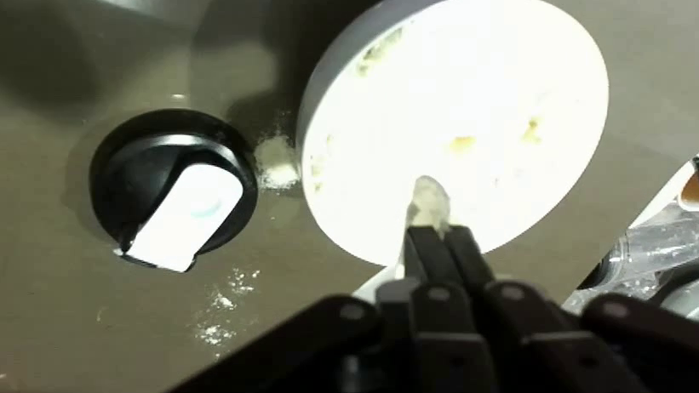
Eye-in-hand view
Input: Okay, how far behind the black lid @ (174, 190) does the spot at pixel (151, 383) sit? Tell me briefly.
Output: Around 160 millimetres deeper.
Input: Okay, how far behind the spot at pixel (213, 382) does the spot at pixel (498, 207) sit? Tell me briefly.
Output: Around 266 millimetres deeper.
Input: Okay, how far behind the spot at pixel (269, 182) does the spot at pixel (558, 284) sit? Tell me briefly.
Output: Around 142 millimetres deeper.
Input: Give me the depth of the spot at pixel (363, 119). Tell me briefly.
Output: Around 310 millimetres.
